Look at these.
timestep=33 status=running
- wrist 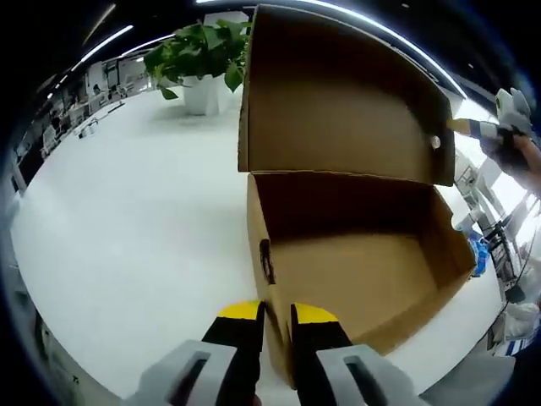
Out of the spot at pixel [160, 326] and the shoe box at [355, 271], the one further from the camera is the shoe box at [355, 271].
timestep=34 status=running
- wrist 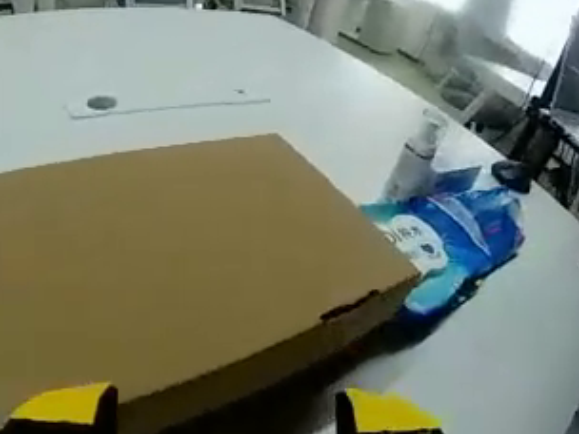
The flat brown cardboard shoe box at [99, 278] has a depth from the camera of 15.9 centimeters.
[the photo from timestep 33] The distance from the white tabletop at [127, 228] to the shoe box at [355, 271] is 29.7 centimeters.
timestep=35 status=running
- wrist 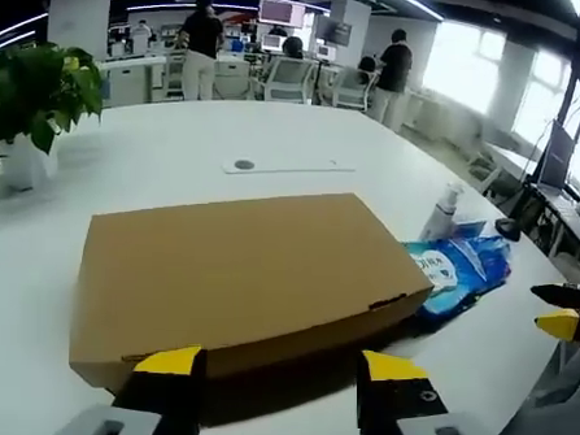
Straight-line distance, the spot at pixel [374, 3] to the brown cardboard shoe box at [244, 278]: 619.2 centimeters.
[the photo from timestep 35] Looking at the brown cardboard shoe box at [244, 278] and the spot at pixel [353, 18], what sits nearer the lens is the brown cardboard shoe box at [244, 278].
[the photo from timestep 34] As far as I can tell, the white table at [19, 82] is 45.2 centimeters from the camera.
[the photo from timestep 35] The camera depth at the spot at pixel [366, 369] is 9.4 centimeters.
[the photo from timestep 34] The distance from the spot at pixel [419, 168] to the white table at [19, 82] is 53.4 centimeters.
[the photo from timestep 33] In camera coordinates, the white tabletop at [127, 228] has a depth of 17.9 centimeters.
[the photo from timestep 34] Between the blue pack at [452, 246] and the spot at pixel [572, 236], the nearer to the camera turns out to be the blue pack at [452, 246].
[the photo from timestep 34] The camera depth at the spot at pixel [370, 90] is 77.7 centimeters.
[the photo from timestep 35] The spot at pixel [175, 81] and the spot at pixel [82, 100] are 253.5 centimeters apart.
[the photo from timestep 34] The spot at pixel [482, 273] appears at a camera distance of 38.0 centimeters.
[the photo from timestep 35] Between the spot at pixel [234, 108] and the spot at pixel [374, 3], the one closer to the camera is the spot at pixel [234, 108].
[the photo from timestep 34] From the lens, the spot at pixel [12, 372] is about 11.2 centimeters away.
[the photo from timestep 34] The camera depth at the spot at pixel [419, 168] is 39.3 centimeters.
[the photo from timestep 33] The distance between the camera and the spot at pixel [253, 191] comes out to 12.3 centimeters.
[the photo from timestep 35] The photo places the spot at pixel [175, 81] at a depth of 246.2 centimeters.
